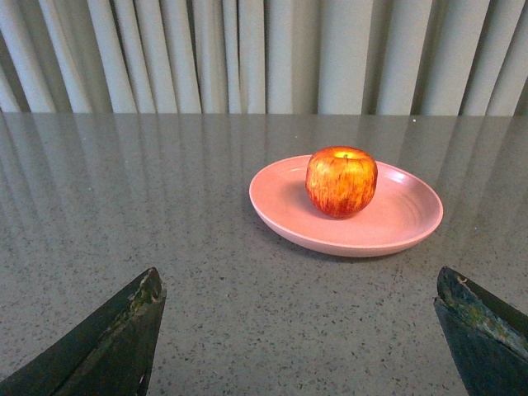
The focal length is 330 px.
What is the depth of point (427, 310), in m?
0.24
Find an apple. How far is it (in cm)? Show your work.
Pixel: (341, 172)
Opposite edges: (305, 181), (376, 181)
Size in the image = 376 − 305 = 71 px
Real size ≈ 6.8 cm
Distance = focal length × real size ÷ size in the image = 330 × 6.8 ÷ 71 = 31.6 cm
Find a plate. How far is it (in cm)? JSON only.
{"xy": [404, 212], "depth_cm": 34.6}
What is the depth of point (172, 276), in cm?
27.3
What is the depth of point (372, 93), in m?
0.72
